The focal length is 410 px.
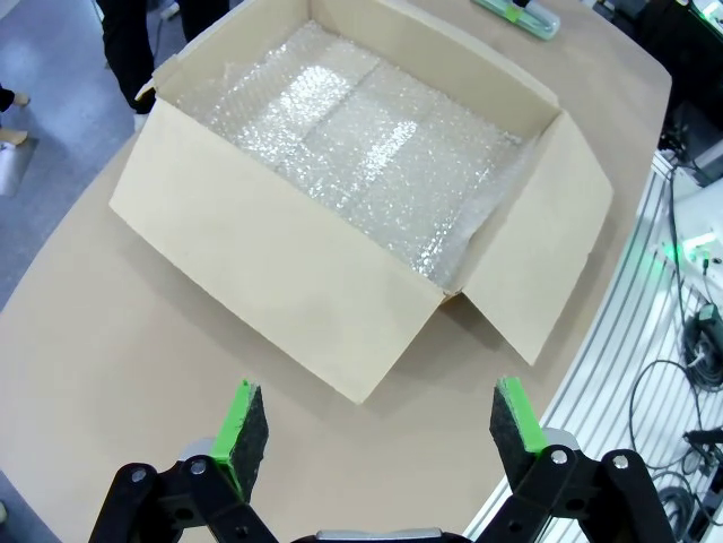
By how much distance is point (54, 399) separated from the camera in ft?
1.184

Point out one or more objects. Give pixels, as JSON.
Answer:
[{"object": "mint case", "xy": [520, 14]}]

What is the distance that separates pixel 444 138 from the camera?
0.466 meters

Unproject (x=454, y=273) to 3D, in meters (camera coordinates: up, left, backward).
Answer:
(0.004, -0.085, -0.368)

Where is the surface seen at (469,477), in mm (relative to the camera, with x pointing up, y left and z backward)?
(-211, -114, -387)

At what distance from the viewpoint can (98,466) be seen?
1.150ft

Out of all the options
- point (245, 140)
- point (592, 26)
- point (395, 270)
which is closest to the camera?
point (395, 270)

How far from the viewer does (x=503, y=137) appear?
47.1 cm

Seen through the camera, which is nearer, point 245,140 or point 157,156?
point 157,156

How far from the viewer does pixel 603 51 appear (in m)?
0.562

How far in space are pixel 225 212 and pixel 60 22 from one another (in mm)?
2303

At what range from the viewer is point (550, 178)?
363mm

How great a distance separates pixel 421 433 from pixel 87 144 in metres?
1.625

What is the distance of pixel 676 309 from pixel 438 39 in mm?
648

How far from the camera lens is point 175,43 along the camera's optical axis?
1.437 meters

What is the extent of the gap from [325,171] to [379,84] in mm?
145

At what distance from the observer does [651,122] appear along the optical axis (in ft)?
1.747

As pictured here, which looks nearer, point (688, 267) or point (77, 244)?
point (77, 244)
